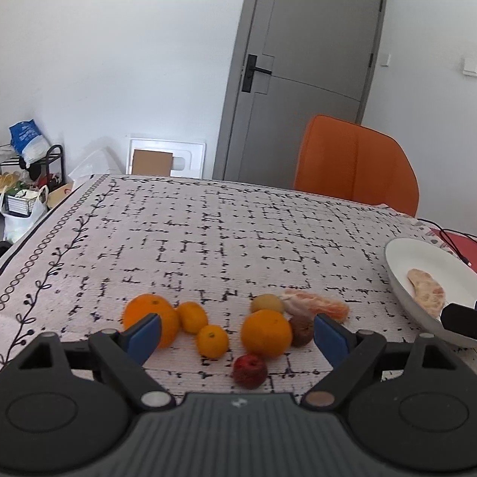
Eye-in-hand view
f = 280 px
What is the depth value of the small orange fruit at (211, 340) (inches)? 7.3 inches
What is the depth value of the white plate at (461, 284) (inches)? 12.3 inches
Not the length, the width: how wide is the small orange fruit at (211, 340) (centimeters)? 2.3 centimeters
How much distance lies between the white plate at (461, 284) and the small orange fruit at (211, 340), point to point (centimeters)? 36.6 centimeters
